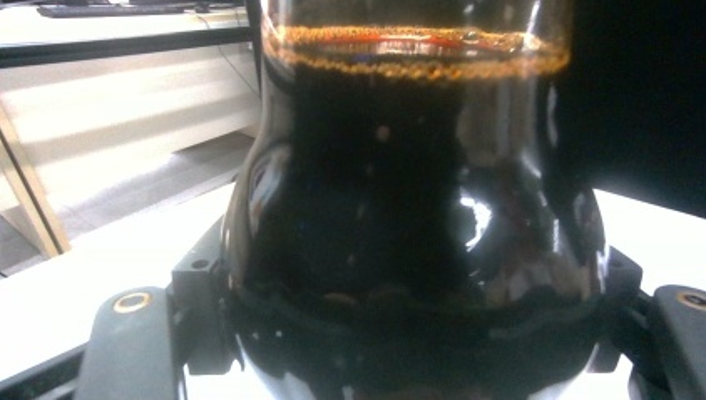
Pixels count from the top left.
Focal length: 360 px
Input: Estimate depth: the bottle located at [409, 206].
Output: 2.3 inches or so.
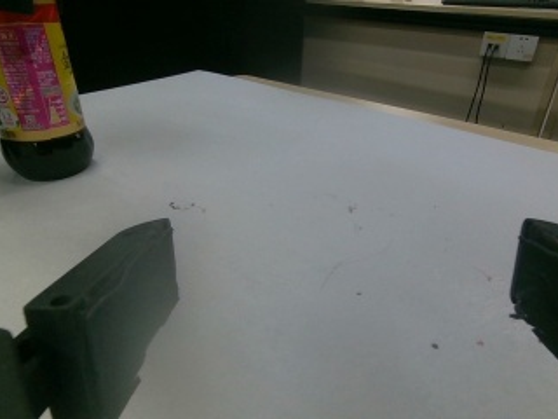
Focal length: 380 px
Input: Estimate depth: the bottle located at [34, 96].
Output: 11.6 inches or so.
